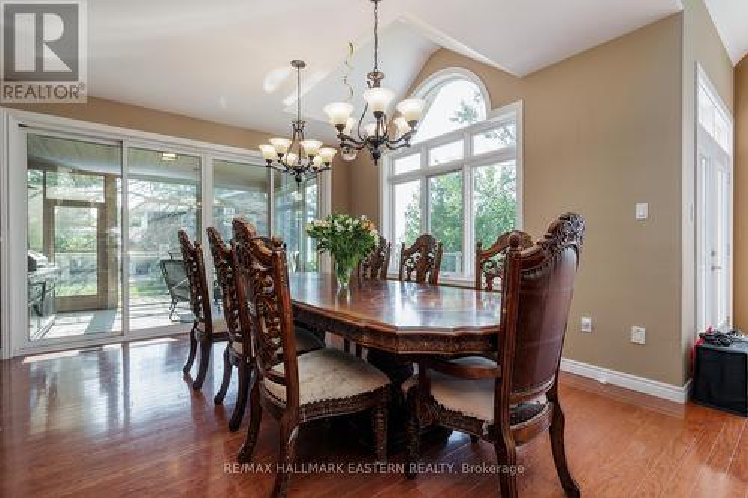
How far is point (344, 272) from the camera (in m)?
2.574
